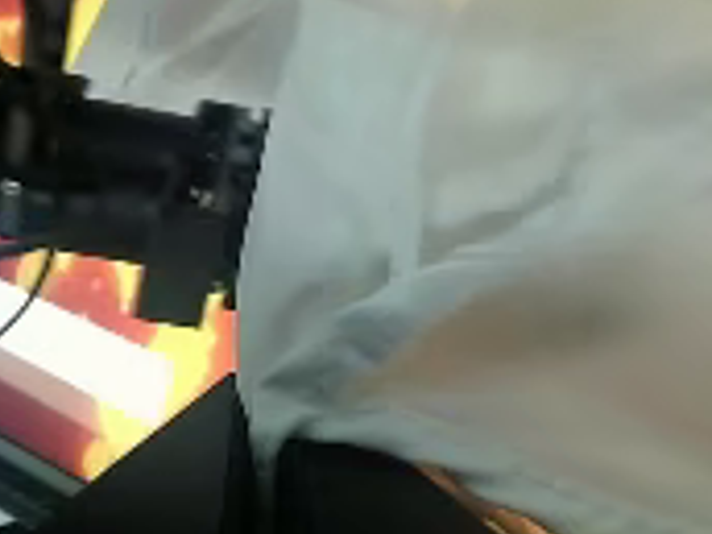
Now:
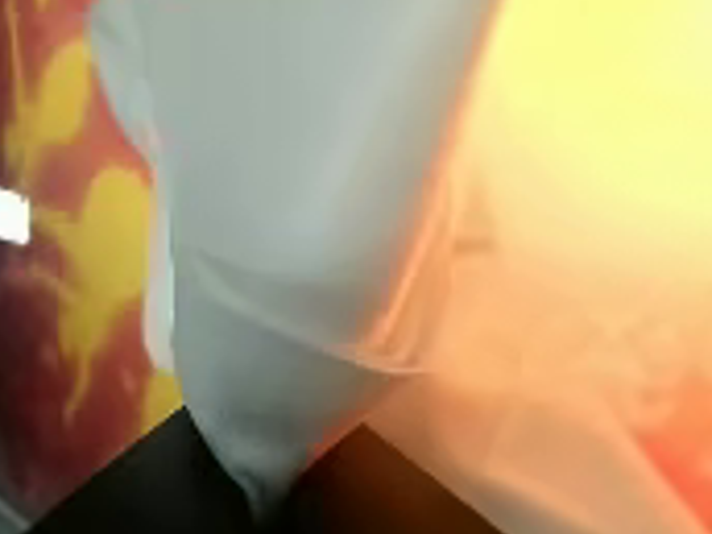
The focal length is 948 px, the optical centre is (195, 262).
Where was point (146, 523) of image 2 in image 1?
on the gripper
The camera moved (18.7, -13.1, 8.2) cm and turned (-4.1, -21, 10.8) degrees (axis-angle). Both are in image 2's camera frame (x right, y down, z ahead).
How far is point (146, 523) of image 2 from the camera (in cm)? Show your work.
Same point in image 1: it moves with the camera, so can't triangulate
Estimated depth ≈ 10.7 cm
